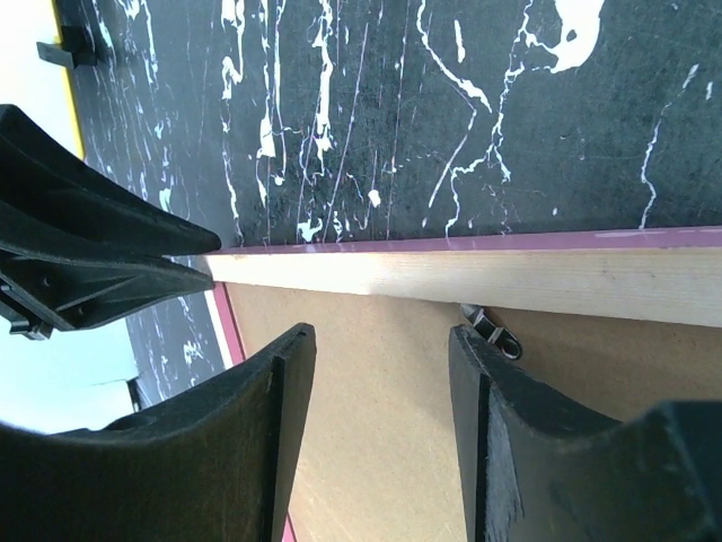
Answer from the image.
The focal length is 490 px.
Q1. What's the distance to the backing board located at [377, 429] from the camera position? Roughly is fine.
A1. ~21 cm

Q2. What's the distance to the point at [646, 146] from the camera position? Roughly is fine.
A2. ~10 cm

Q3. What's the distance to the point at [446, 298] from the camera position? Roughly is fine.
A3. ~14 cm

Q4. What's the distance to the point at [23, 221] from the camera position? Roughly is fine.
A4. ~24 cm

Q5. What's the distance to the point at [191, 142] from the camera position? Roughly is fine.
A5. ~31 cm

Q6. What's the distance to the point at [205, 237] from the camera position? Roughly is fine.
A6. ~30 cm

